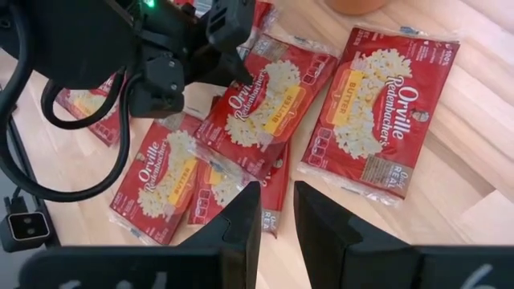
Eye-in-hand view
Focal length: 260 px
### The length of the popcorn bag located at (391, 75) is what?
16.9cm

